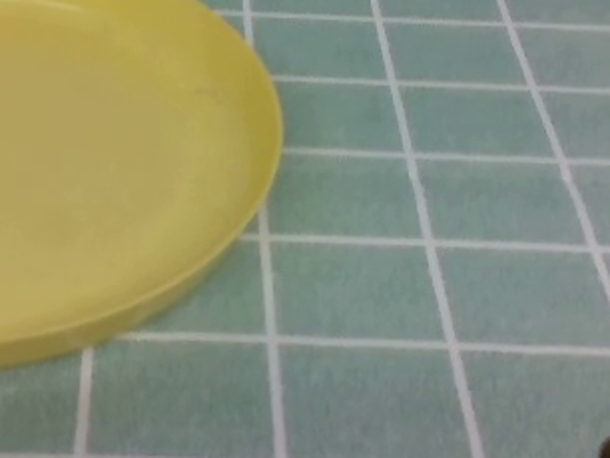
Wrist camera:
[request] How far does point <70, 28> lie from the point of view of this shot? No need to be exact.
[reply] 424 millimetres.
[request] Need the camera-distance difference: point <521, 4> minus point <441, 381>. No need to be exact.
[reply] 143 millimetres.
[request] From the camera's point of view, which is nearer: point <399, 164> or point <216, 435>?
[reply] Point <216, 435>.
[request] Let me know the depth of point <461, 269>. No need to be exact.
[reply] 367 millimetres.
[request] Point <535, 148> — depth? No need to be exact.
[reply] 414 millimetres.
